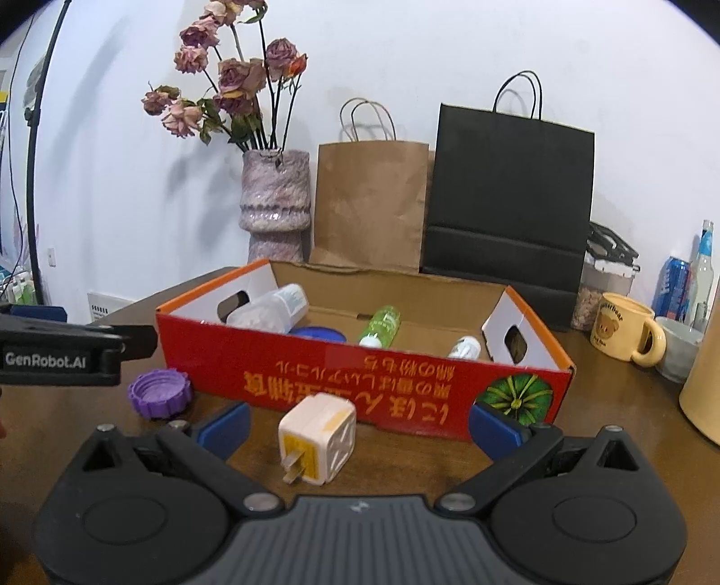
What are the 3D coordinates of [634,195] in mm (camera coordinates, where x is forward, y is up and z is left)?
(449, 252, -530)

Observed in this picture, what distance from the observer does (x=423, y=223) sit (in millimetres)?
538

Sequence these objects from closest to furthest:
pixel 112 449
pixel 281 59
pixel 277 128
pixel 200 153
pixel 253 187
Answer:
pixel 112 449, pixel 281 59, pixel 253 187, pixel 277 128, pixel 200 153

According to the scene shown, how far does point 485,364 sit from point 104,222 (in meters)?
1.18

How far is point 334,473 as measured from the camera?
195mm

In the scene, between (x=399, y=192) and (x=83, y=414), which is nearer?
(x=83, y=414)

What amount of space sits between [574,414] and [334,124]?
624 mm

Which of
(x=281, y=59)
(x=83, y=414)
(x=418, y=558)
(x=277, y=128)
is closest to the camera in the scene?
(x=418, y=558)

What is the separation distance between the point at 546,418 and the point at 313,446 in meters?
0.17

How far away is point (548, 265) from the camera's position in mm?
451

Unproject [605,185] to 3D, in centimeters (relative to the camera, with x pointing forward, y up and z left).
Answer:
(46.5, 26.5, -46.1)

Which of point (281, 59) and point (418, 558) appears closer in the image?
point (418, 558)

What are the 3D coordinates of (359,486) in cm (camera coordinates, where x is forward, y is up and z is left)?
(19.1, -10.0, 0.1)

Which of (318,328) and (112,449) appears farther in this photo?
(318,328)

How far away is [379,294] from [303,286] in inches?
4.16

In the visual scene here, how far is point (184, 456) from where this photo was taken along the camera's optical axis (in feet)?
0.22

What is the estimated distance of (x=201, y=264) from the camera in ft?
2.53

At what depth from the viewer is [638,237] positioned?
475 mm

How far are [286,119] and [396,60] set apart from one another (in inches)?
9.94

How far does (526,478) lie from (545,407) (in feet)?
0.56

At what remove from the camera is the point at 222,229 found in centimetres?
71.9

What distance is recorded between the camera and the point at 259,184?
520 millimetres

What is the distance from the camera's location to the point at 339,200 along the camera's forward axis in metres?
0.57
